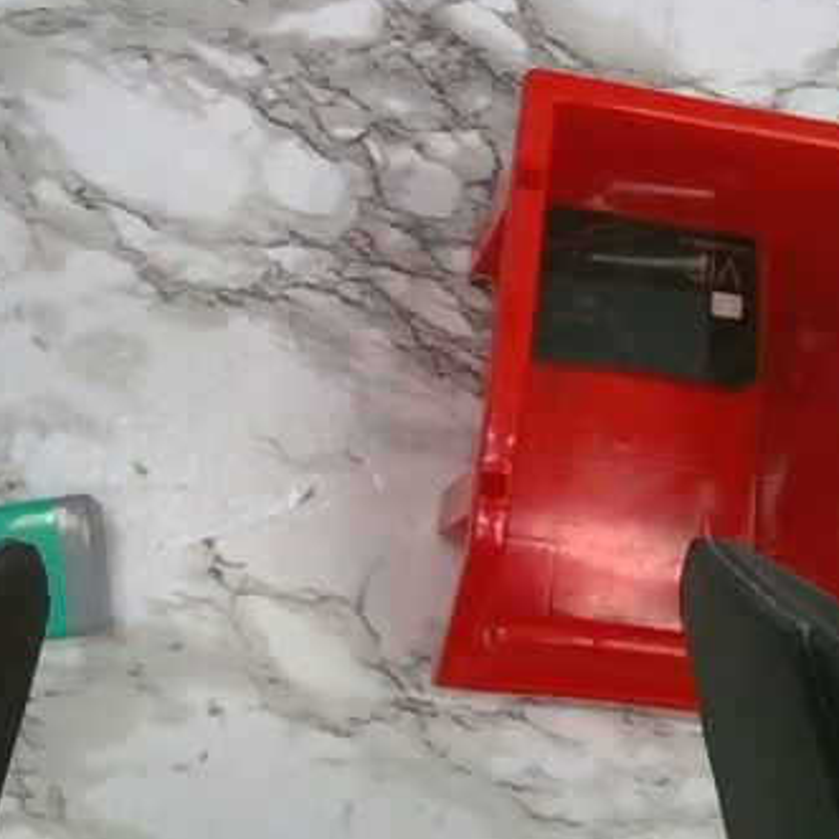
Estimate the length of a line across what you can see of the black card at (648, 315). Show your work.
True span ≈ 5.2 cm
Edge pixels: (641, 371), (661, 223)
Apparent span = sqrt((661 - 641)^2 + (371 - 223)^2) = 149 px
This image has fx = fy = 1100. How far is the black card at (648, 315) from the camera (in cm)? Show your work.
Depth = focal length * true span / apparent span = 1100 * 5.2 / 149 = 38.4 cm
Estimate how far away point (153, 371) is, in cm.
36.6
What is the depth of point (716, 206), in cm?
36.3
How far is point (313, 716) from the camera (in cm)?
35.2
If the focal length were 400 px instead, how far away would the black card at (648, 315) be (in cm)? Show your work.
Depth = focal length * true span / apparent span = 400 * 5.2 / 149 = 14.0 cm
